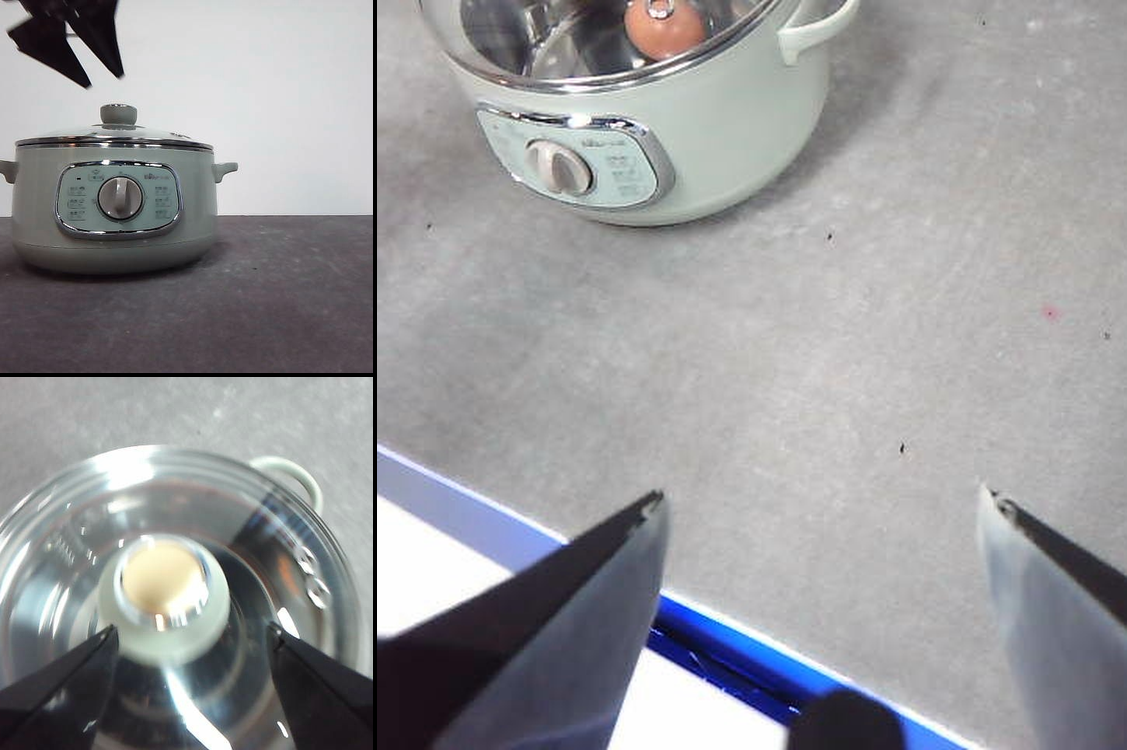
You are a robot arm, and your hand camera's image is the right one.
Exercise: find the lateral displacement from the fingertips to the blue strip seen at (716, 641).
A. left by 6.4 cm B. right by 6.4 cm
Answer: A. left by 6.4 cm
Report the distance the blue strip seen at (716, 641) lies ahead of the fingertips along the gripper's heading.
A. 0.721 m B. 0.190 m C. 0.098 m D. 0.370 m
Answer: B. 0.190 m
